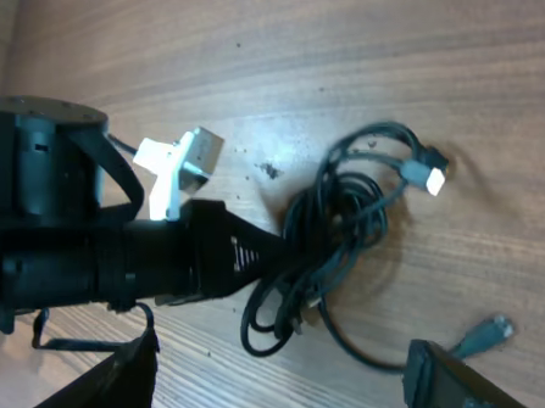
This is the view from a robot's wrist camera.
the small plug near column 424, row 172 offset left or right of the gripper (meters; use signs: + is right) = 0.098
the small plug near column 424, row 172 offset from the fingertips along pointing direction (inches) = 7.9
